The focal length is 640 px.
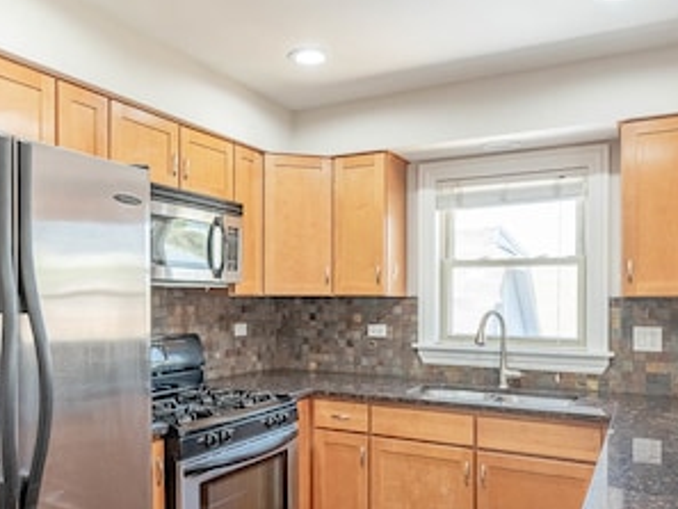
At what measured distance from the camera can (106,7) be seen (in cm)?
253

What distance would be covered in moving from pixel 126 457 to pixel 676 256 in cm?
235

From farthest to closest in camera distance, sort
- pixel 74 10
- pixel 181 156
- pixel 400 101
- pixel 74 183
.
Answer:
1. pixel 400 101
2. pixel 181 156
3. pixel 74 10
4. pixel 74 183

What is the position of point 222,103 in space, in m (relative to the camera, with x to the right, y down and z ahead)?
(-0.57, -0.71, 3.19)

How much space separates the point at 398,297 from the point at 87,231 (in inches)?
86.1

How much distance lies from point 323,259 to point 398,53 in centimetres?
110

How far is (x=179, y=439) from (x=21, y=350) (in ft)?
2.64

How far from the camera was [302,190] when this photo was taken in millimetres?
3542

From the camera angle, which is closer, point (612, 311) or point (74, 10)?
point (74, 10)

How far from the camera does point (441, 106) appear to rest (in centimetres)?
334

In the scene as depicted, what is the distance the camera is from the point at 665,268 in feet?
9.13

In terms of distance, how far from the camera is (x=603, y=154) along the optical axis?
129 inches

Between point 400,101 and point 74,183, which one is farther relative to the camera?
point 400,101

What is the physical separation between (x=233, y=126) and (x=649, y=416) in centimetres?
229

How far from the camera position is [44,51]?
229 centimetres

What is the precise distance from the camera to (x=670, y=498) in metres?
1.38

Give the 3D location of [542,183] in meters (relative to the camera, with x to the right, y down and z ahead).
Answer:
(1.05, -0.35, 3.43)

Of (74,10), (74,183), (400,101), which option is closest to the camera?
(74,183)

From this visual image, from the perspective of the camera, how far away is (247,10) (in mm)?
2569

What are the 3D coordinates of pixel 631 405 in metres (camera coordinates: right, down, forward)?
(1.28, 0.67, 2.77)

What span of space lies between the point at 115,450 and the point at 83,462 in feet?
0.37

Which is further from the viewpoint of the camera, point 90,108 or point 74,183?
point 90,108

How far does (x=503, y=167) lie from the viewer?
138 inches
